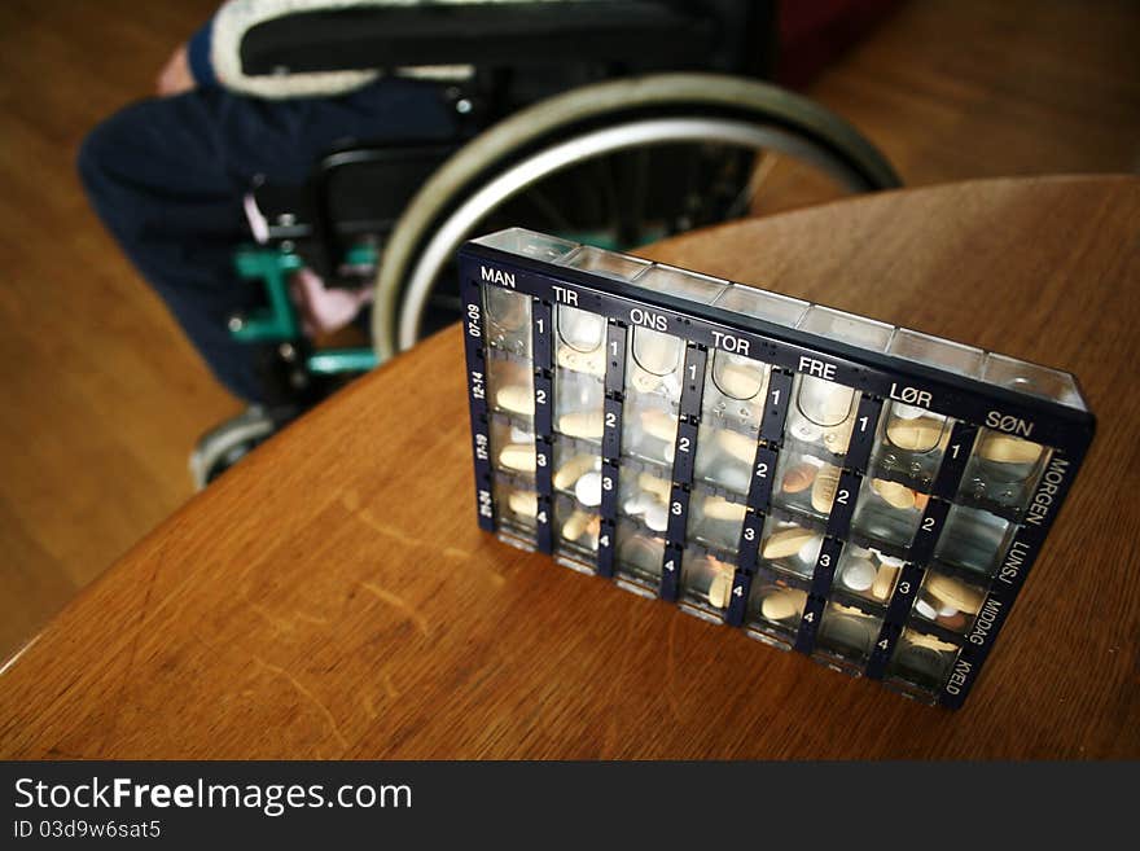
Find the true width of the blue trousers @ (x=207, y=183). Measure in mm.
About 435mm.

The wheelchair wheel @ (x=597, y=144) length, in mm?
About 539mm.

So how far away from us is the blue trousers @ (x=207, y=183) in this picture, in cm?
About 216.8cm.

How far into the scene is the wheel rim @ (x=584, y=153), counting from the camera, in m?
About 1.781m.

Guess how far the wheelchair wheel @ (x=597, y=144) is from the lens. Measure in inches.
About 70.3in.

